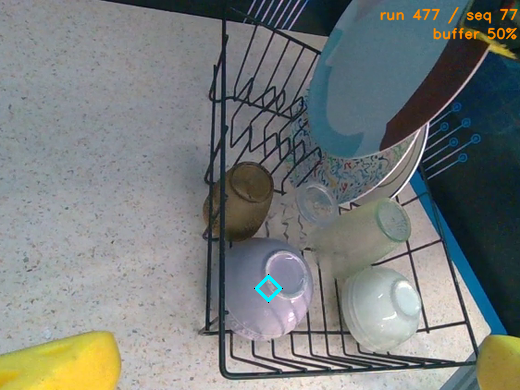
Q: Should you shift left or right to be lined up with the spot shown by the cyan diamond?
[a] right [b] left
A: [b] left
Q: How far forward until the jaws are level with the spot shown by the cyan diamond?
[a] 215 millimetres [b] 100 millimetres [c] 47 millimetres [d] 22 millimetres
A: [a] 215 millimetres
